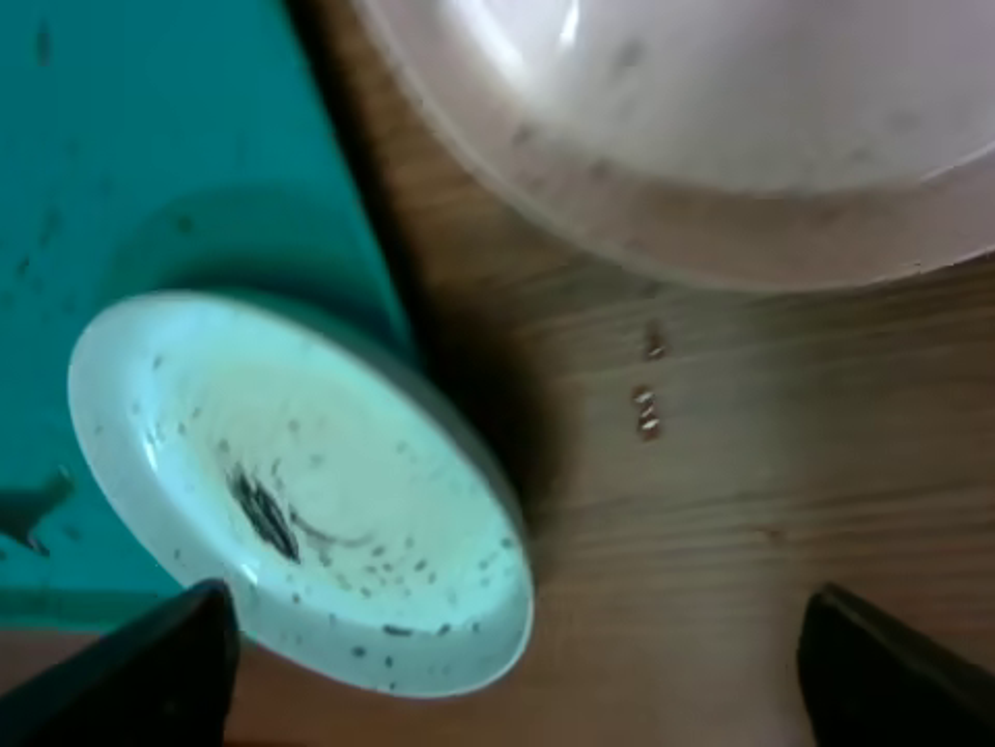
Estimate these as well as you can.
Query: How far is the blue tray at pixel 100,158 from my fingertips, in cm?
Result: about 20.3 centimetres
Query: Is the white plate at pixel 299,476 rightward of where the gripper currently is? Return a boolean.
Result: false
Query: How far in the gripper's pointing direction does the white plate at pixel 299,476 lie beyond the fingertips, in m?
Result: about 0.152 metres
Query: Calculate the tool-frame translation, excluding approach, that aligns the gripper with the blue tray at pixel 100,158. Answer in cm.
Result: 13.3 centimetres to the left, then 4.5 centimetres up
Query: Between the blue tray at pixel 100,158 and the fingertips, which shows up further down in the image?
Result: the fingertips
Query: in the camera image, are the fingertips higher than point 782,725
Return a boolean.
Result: true
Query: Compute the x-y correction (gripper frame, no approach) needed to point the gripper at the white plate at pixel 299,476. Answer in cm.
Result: 8.7 centimetres to the left, then 7.7 centimetres down
